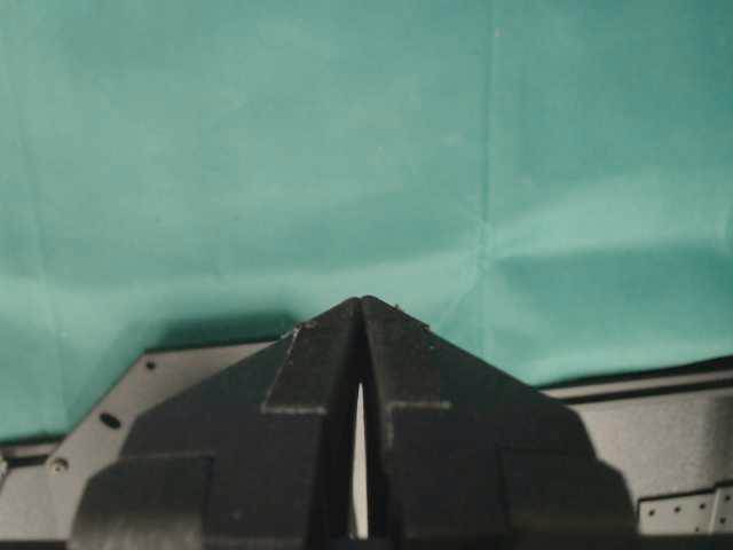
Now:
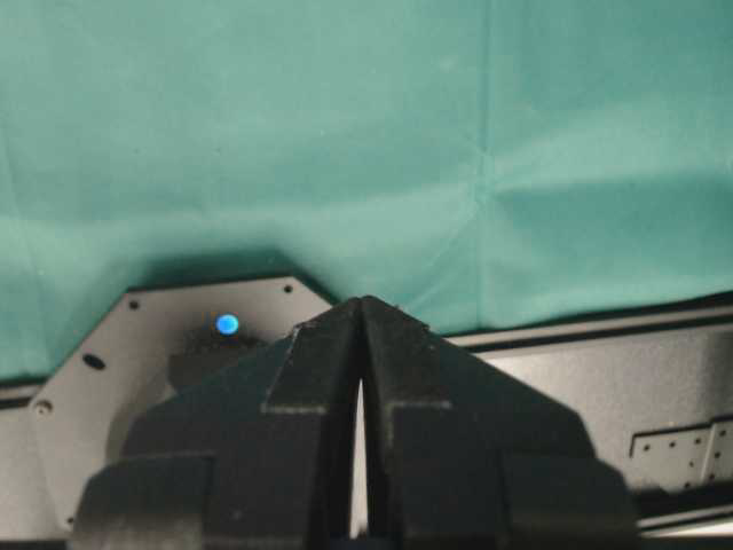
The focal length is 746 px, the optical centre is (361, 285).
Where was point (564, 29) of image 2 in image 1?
[559, 108]
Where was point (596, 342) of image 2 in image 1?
[598, 405]
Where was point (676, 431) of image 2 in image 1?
[680, 496]
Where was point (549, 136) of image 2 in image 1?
[547, 207]
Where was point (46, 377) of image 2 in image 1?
[63, 435]
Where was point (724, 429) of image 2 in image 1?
[728, 494]
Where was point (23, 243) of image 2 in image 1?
[47, 306]
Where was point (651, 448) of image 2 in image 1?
[656, 513]
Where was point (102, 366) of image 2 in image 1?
[118, 425]
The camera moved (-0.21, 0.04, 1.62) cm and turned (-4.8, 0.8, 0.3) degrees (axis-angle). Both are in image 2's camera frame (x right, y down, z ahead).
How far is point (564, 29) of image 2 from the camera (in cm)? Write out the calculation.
Match in image 1: (559, 108)
Lens distortion: small
With the camera's turn undone = (559, 108) rotated by (4.8, -0.8, -0.3) degrees = (551, 40)
Shift in x = 551 − 564 = -13 px
Pixels from centre = 551 − 361 = 190 px
Depth = (focal length × move right − pixels from centre × move ahead) / shift = (746 × (-0.21) − 190 × 1.62) / (-13) = (-156.66 − 307.8) / (-13) = -464.46 / (-13) = 35.7 cm
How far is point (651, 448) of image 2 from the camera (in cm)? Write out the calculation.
Match in image 1: (656, 513)
Lens distortion: small
With the camera's turn undone = (656, 513) rotated by (4.8, -0.8, -0.3) degrees = (639, 444)
Shift in x = 639 − 651 = -12 px
Pixels from centre = 639 − 361 = 278 px
Depth = (focal length × move right − pixels from centre × move ahead) / shift = (746 × (-0.21) − 278 × 1.62) / (-12) = (-156.66 − 450.36) / (-12) = -607.02 / (-12) = 50.6 cm
